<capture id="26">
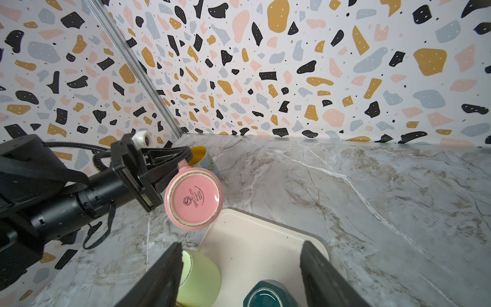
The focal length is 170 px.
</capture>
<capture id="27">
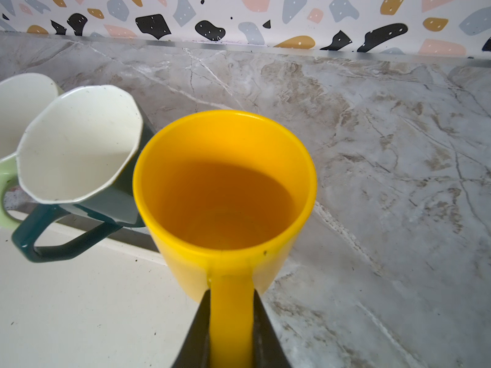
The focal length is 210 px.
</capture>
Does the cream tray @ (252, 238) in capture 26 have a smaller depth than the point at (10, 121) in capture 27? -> nope
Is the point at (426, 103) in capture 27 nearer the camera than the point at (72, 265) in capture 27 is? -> nope
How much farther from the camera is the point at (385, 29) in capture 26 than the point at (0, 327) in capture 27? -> 160 mm
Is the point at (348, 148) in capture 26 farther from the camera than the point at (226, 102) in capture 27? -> yep
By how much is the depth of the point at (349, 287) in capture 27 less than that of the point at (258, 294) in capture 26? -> 33 mm
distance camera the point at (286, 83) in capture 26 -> 502 mm
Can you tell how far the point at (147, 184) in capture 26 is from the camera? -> 253 mm
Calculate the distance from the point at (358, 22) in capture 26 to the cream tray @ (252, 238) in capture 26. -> 487 mm
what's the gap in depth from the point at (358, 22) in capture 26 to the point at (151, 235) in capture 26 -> 133 mm
